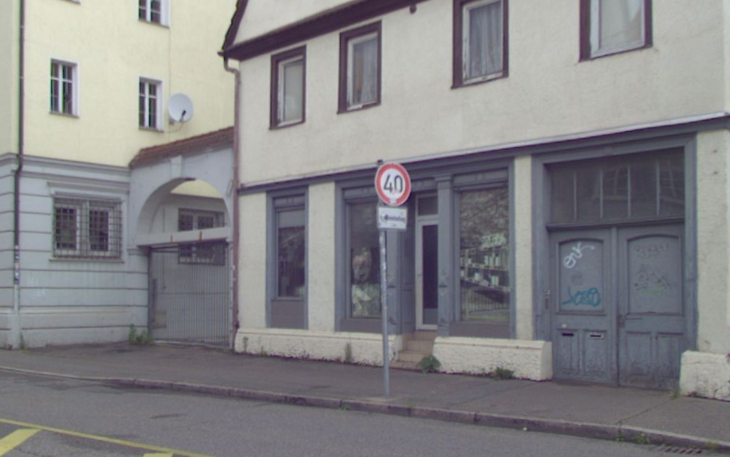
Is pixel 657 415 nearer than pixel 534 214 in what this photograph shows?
Yes

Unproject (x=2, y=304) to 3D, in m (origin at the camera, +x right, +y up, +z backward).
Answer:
(-8.69, -1.77, -18.22)

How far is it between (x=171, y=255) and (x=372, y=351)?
8.88m

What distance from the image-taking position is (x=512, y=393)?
11.4 m

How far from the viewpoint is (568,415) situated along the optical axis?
9.64m

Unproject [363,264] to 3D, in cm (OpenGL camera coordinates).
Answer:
(-6, -68, -1537)

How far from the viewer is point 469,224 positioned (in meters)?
13.9

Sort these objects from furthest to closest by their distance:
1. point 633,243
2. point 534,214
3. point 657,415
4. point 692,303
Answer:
point 534,214, point 633,243, point 692,303, point 657,415

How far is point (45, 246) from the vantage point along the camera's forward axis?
742 inches

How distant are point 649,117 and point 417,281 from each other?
500cm

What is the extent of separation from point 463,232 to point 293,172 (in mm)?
4202

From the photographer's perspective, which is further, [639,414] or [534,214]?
[534,214]

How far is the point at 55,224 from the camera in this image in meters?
19.3

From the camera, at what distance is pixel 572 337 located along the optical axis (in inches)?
497

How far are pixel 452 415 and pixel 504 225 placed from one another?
4.46 meters

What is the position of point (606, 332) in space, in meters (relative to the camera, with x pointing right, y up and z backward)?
(3.57, -1.53, -12.31)

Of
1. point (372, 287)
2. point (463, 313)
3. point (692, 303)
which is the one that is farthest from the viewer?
point (372, 287)

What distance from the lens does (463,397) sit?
429 inches

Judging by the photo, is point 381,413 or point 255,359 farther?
point 255,359

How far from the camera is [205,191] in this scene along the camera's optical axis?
73.2ft

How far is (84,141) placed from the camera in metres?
19.6

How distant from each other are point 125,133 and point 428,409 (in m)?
13.4

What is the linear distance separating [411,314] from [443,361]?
1.49 m
